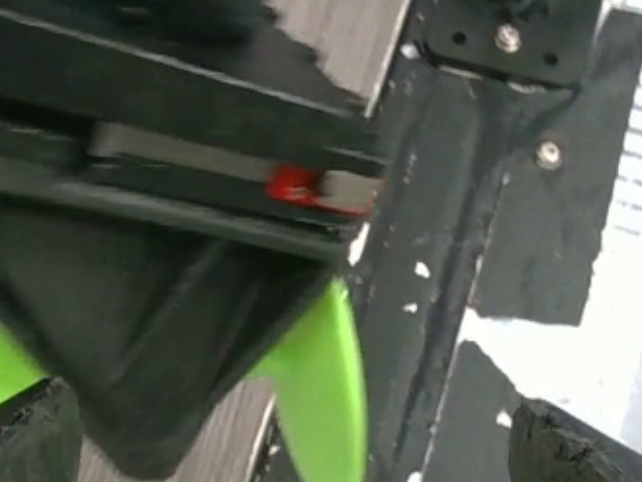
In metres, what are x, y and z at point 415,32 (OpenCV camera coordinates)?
(0.043, -0.093, 0.391)

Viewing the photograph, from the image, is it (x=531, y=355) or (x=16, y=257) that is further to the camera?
(x=531, y=355)

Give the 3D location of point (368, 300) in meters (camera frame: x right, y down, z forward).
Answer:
(0.020, 0.025, 0.350)

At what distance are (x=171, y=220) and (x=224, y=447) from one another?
0.218m

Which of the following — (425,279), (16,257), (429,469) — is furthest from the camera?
(425,279)

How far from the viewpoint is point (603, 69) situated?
1.230 ft

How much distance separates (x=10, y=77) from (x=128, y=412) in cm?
8.8

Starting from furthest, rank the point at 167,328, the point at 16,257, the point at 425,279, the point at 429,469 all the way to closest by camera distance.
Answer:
the point at 425,279, the point at 429,469, the point at 167,328, the point at 16,257

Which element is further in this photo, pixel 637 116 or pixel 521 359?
pixel 637 116

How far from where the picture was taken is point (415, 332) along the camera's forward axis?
344 mm

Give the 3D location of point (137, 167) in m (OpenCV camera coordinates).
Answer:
(-0.027, -0.011, 0.127)

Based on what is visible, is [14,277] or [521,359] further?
[521,359]

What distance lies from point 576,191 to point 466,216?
0.047 m

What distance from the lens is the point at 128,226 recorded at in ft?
0.481

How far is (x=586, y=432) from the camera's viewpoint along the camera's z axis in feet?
0.405

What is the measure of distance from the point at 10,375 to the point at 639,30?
316 mm

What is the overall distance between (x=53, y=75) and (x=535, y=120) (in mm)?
292

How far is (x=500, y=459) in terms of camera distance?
0.322 meters

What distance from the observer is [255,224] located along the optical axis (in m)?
0.142

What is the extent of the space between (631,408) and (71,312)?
9.70 inches

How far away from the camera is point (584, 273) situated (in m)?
0.346

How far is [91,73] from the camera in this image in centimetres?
10.9

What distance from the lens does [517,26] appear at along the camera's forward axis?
1.246 ft
